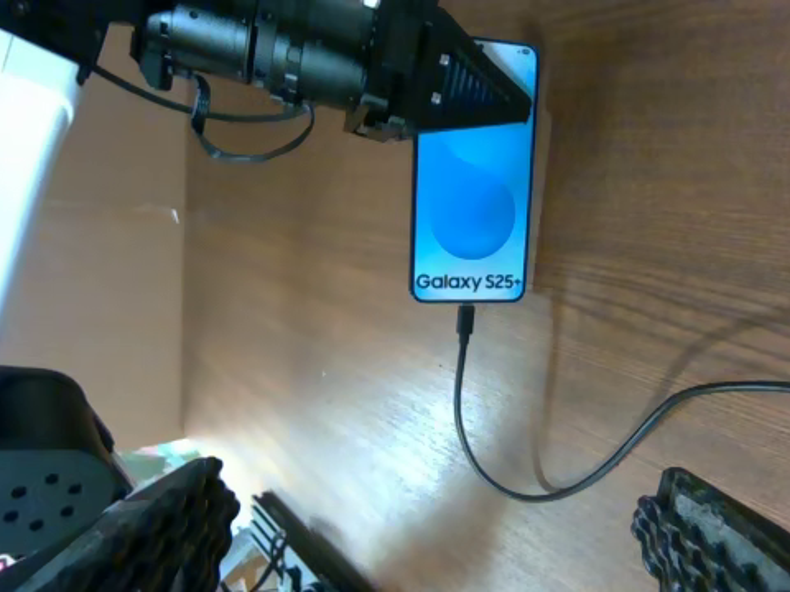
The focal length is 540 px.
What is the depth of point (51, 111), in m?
0.222
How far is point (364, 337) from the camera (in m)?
0.500
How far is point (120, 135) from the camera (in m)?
0.814
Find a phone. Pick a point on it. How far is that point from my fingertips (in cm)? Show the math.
Where the fingertips would meet: at (441, 490), depth ≈ 9.5 cm
Phone: at (474, 163), depth ≈ 32.1 cm
Ahead = object depth - fingertip depth = 32.1 - 9.5 = 22.6 cm
Right of the fingertips ≈ 1.9 cm
Down from the fingertips ≈ -11.3 cm
Straight-line distance = sqrt(ahead^2 + right^2 + down^2) = sqrt(22.6^2 + 1.9^2 + (-11.3)^2) = 25.3 cm
